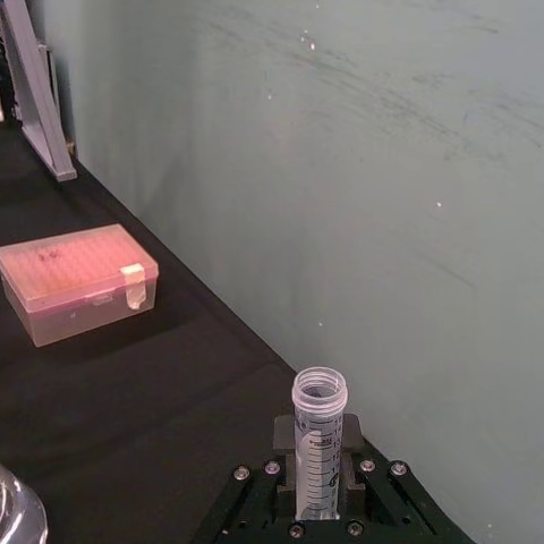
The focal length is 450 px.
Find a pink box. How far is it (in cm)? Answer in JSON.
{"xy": [69, 283], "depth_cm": 37.5}
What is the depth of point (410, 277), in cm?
74.4
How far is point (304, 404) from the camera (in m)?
0.144
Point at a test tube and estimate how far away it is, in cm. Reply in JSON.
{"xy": [319, 385], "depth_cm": 15.1}
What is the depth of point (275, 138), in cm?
87.1
